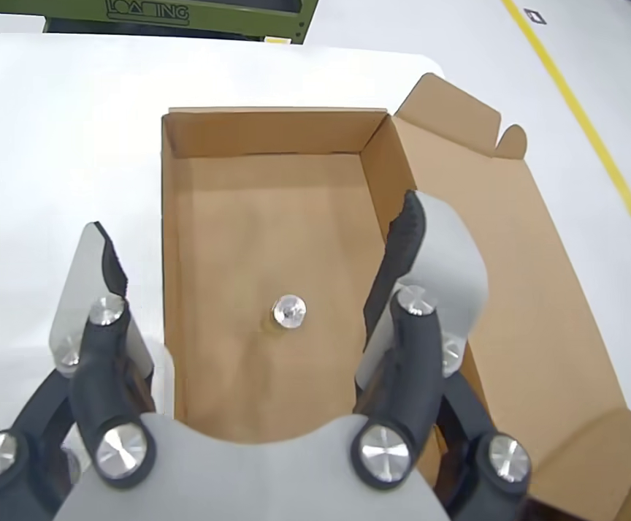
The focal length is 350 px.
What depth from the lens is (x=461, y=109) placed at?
1.249ft

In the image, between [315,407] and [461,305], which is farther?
[315,407]

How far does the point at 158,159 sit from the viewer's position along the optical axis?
326 millimetres

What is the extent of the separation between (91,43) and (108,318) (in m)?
0.423

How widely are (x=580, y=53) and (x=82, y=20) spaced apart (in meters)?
2.375

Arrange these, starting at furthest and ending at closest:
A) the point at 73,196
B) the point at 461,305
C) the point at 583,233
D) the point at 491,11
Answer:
the point at 491,11, the point at 583,233, the point at 73,196, the point at 461,305

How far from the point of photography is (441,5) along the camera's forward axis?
160.7 cm

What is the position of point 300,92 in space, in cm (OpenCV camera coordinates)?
(-1.8, -20.0, 39.8)

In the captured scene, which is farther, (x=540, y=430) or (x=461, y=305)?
(x=540, y=430)

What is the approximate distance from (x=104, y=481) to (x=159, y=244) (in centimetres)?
27.6

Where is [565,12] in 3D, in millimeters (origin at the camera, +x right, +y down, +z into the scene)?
(1521, -1471, 1988)

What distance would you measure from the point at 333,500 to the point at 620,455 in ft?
1.276

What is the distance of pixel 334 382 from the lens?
0.308 m

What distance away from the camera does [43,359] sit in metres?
0.254

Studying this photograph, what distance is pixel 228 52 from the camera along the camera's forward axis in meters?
0.388

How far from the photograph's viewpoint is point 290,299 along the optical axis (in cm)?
27.0

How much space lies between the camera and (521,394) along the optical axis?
29.5cm
